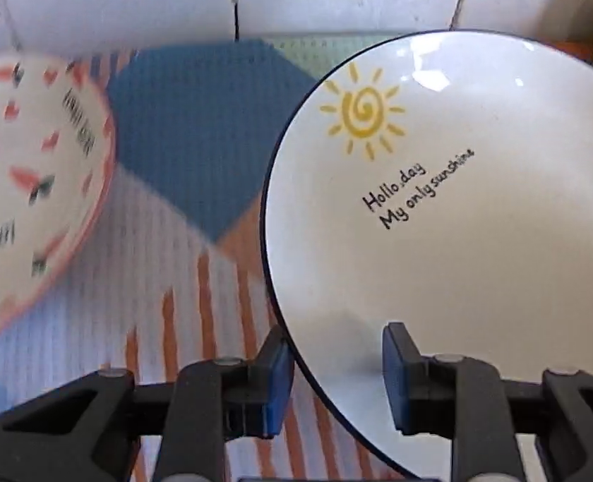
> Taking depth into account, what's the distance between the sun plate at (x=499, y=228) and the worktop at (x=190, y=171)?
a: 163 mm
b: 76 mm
a
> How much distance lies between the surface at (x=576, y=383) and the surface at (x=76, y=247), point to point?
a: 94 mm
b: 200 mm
b
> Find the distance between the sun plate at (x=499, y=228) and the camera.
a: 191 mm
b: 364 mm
a
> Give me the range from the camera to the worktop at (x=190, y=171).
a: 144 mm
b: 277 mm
b
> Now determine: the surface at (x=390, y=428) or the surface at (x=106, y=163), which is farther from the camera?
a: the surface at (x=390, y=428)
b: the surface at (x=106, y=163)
b
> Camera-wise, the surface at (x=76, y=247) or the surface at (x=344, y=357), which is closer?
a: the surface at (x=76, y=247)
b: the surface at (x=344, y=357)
b
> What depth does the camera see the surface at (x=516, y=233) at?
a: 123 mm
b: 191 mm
b
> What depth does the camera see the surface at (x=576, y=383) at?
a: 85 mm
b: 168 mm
a
